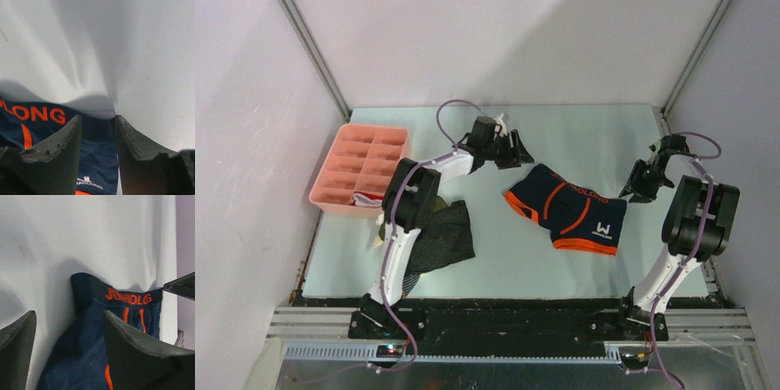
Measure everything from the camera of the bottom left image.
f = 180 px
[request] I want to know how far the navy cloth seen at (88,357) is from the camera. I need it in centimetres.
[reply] Approx. 19.6 cm.
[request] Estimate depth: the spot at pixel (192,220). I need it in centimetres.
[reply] Approx. 54.2 cm.
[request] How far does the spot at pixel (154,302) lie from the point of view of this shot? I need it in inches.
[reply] Approx. 14.9 in.
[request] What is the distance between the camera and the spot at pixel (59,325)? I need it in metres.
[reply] Approx. 0.180 m.
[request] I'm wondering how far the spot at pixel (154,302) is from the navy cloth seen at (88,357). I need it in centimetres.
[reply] Approx. 22.8 cm.
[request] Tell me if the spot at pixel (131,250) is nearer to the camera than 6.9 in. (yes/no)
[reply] No.
